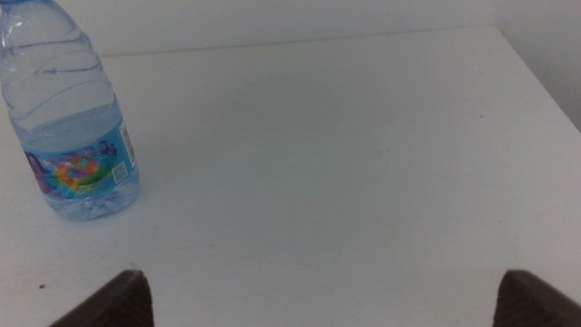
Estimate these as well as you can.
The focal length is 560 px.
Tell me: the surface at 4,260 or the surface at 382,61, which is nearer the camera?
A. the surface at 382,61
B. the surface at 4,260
B
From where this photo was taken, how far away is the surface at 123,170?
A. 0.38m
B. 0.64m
A
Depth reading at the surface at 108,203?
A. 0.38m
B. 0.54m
A
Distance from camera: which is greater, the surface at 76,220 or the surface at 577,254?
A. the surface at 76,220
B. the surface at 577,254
A
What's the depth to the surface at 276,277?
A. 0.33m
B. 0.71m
A
